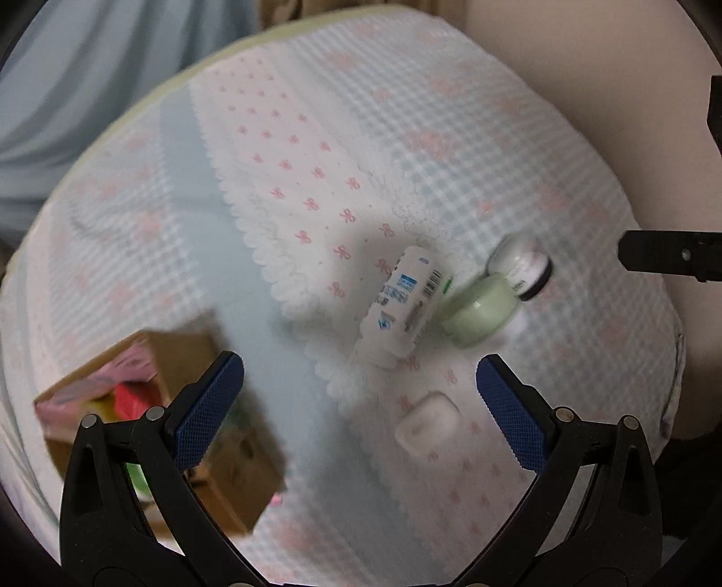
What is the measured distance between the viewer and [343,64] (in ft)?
1.020

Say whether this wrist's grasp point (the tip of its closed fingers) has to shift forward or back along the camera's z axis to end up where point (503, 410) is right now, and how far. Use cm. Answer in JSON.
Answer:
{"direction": "back", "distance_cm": 4.8}

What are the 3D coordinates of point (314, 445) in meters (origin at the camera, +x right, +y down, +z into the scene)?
(-0.039, 0.137, 0.205)

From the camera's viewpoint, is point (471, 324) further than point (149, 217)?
No

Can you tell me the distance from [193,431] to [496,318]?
0.205 m

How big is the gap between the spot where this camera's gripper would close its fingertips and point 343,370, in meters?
0.098

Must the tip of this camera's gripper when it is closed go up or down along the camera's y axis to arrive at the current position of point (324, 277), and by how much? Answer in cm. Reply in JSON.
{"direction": "up", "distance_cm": 4.0}

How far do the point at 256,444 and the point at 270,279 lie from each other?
149 millimetres

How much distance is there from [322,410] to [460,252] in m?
0.184

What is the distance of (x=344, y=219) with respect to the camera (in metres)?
0.251

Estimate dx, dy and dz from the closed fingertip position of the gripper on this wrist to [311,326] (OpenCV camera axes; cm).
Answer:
(-4.1, 0.2, 9.9)

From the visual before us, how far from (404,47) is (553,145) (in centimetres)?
27.5

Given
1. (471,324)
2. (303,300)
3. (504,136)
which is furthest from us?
(504,136)

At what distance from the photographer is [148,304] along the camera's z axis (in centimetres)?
23.2

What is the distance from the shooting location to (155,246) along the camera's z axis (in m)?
0.248

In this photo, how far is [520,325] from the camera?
0.743ft

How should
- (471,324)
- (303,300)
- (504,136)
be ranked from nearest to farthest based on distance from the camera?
(471,324) → (303,300) → (504,136)

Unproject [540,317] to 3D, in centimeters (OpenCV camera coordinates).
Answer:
(17.2, 3.3, 22.7)

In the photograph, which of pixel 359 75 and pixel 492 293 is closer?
pixel 492 293

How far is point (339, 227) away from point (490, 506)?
12.20 inches

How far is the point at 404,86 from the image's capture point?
298 millimetres

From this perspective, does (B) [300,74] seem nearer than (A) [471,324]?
No

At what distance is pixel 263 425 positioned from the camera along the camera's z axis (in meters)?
0.209

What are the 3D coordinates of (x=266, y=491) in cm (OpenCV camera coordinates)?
(-7.7, 17.0, 17.3)

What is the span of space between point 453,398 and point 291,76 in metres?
0.434

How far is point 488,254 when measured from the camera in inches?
9.54

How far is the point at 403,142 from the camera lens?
27.3cm
